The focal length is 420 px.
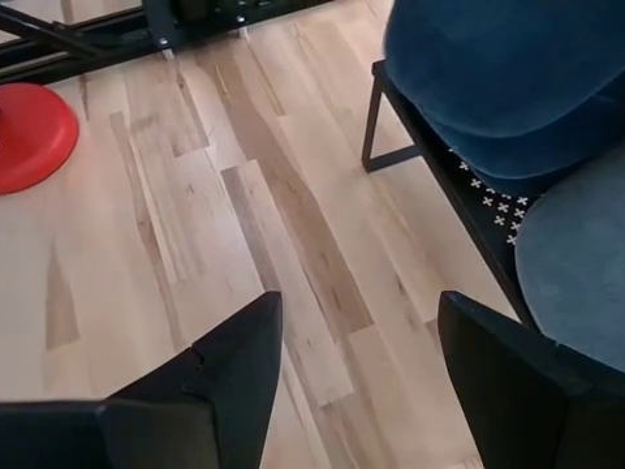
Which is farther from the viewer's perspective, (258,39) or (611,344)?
(258,39)

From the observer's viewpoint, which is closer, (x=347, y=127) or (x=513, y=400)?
(x=513, y=400)

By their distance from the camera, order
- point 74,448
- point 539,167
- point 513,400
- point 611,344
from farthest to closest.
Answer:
point 539,167
point 611,344
point 513,400
point 74,448

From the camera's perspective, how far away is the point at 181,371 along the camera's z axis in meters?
0.065

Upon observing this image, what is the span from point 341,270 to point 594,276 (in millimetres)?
249

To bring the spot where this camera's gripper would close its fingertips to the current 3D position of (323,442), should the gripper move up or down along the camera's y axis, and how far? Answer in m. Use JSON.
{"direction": "down", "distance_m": 0.164}

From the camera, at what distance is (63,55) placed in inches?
22.15

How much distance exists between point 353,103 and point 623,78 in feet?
1.082

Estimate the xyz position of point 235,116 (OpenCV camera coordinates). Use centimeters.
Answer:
(-9.7, -14.8, 53.3)

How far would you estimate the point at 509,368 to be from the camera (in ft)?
0.234

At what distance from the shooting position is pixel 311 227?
1.514 ft

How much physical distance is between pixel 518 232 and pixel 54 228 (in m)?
0.466

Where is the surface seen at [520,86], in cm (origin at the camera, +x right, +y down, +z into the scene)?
(12.7, -9.0, 25.1)

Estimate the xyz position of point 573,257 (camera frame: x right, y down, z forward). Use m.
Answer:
(0.148, 0.013, 0.231)

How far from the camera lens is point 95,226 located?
471mm

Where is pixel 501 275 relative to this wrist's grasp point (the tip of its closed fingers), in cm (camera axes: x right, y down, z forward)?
(11.0, 0.8, 16.2)

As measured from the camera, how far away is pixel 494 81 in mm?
257

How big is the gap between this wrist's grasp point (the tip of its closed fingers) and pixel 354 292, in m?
0.322

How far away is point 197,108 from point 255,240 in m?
0.206

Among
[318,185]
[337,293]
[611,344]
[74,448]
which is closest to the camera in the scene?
[74,448]

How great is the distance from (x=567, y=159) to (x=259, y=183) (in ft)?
1.046

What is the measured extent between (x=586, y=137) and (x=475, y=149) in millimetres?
66

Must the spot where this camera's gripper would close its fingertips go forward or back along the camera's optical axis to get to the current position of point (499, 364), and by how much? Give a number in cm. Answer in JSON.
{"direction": "back", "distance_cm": 3.4}

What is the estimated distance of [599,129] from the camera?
25.3 cm

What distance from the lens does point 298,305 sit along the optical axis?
423 millimetres

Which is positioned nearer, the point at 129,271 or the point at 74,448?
the point at 74,448

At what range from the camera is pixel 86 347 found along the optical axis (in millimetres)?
413
